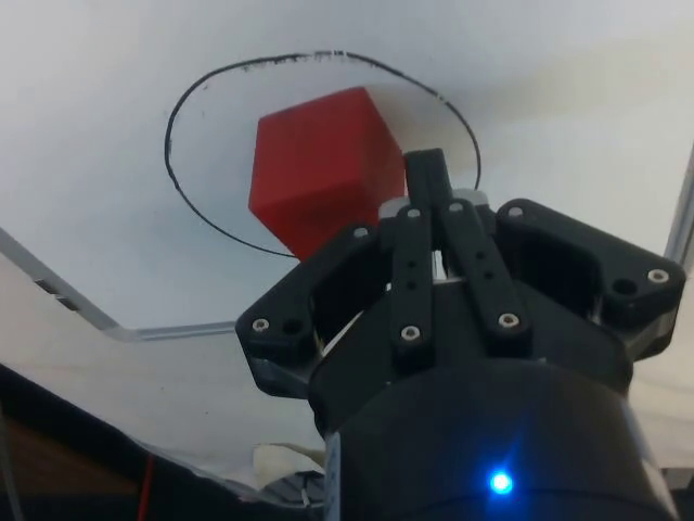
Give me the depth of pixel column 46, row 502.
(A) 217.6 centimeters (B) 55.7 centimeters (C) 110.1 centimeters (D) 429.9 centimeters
(C)
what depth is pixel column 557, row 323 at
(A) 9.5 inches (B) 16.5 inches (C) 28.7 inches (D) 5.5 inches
(D)
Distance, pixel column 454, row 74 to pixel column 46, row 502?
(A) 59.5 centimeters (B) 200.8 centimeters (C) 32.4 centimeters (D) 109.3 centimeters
(D)
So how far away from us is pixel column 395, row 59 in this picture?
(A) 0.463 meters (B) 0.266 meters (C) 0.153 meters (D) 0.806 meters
(B)
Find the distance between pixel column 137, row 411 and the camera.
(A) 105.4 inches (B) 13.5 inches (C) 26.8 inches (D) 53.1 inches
(C)
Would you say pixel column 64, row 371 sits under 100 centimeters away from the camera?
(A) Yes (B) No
(A)
